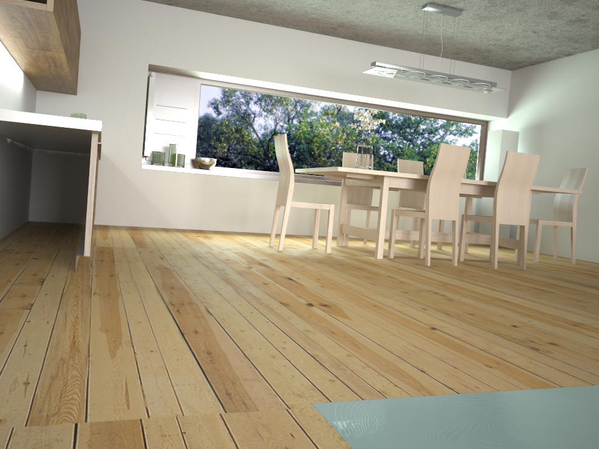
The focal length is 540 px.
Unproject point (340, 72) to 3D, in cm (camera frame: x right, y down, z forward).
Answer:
(51, -188, 664)

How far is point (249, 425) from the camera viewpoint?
47.6 inches

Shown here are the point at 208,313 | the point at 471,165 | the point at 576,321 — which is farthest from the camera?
the point at 471,165

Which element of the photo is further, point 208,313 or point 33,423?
point 208,313

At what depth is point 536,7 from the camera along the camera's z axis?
509cm

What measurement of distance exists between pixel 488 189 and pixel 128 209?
12.3 ft

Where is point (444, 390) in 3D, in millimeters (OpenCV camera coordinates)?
(407, 466, 1539)

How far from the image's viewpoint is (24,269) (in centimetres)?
285

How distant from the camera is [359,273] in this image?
3733 mm

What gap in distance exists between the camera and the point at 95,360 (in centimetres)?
155

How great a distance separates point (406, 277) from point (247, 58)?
3.63 m

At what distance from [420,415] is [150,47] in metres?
5.45

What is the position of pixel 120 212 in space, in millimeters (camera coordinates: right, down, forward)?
(-1954, -127, 5890)

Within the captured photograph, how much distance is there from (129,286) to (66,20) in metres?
2.14

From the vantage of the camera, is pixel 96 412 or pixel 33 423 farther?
pixel 96 412

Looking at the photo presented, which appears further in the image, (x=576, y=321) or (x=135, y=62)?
(x=135, y=62)

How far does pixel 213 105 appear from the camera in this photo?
6562 millimetres

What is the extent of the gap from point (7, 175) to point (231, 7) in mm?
2997

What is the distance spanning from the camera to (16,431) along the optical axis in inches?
43.0

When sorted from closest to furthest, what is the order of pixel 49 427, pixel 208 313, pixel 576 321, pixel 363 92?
pixel 49 427 → pixel 208 313 → pixel 576 321 → pixel 363 92

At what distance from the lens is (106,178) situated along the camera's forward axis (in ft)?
19.1

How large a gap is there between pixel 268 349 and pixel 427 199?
9.93ft

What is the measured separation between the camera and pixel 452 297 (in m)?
3.06
